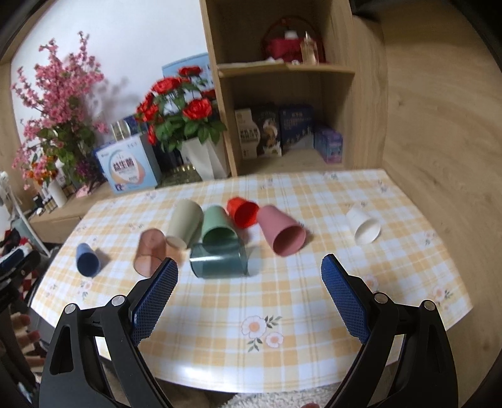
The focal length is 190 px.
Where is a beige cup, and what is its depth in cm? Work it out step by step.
Position in the image: (185, 224)
Endpoints: (176, 248), (194, 201)
Size in pixels = √((194 - 176)² + (248 - 201)²) = 50 px
Real size ≈ 11.8 cm
Distance from the camera = focal length · real size / size in pixels = 190 · 11.8 / 50 = 44.8 cm
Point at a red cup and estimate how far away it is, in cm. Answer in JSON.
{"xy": [243, 212], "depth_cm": 44.8}
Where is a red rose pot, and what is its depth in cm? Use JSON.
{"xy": [188, 125], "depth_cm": 51.3}
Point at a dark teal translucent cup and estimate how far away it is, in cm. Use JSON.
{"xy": [219, 260], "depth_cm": 31.7}
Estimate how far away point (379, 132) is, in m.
0.517
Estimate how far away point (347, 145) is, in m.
0.621
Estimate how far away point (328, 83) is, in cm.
63.9
